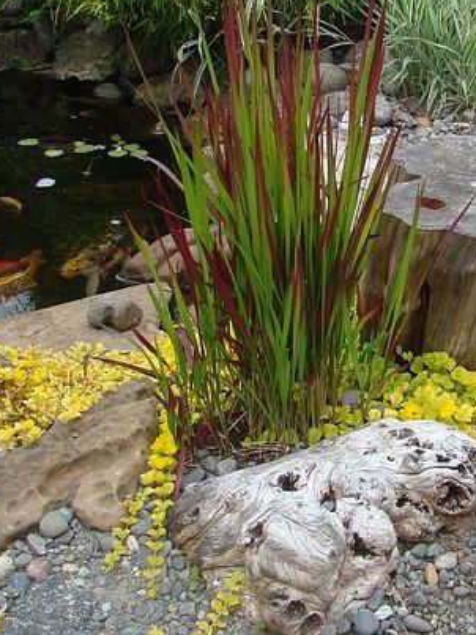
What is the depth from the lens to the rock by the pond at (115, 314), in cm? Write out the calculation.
Opposite edges: (88, 310), (143, 317)
True size across the line of sight ≈ 17.9 cm
Apparent size = √((143 - 88)² + (317 - 310)²) = 55 px
Focal length ≈ 970 px
Distance = focal length × true size / apparent size = 970 × 17.9 / 55 = 315.7 cm
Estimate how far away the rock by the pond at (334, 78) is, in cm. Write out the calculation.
Opposite edges: (332, 62), (332, 93)
True size across the line of sight ≈ 16.6 cm
Apparent size = 93 - 62 = 31 px
Distance = focal length × true size / apparent size = 970 × 16.6 / 31 = 519.4 cm
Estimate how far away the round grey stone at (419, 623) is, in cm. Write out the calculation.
Opposite edges: (403, 620), (432, 629)
True size across the line of sight ≈ 5.9 cm
Apparent size = √((432 - 403)² + (629 - 620)²) = 30 px
Distance = focal length × true size / apparent size = 970 × 5.9 / 30 = 190.8 cm
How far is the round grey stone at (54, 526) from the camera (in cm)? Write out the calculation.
Opposite edges: (38, 524), (70, 524)
True size across the line of sight ≈ 6.6 cm
Apparent size = 70 - 38 = 32 px
Distance = focal length × true size / apparent size = 970 × 6.6 / 32 = 200.1 cm
